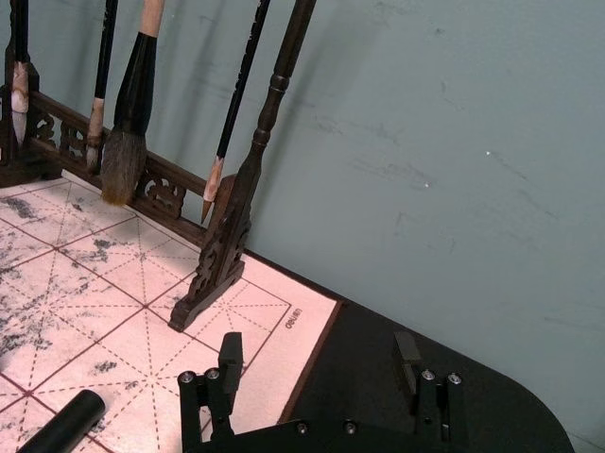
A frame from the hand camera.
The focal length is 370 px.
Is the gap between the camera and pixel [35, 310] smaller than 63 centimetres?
Yes

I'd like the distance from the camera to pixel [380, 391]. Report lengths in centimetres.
31.0 centimetres

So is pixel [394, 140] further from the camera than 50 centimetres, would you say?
No

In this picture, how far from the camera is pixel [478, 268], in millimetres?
381 millimetres

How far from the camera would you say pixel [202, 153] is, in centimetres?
42.0 centimetres

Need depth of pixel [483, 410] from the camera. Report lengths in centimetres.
32.8 centimetres

